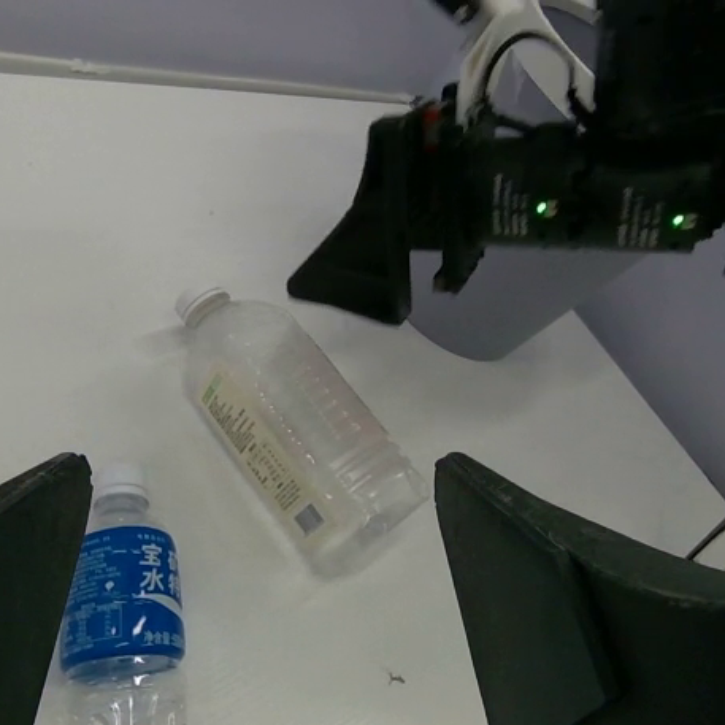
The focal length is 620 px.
> Which way is the bottle at 305,440 from the gripper, left or right?
right
> How far in front of the tool tip does the bottle at 305,440 sit along the tool axis, ignoring sideways offset?
approx. 15.3 centimetres
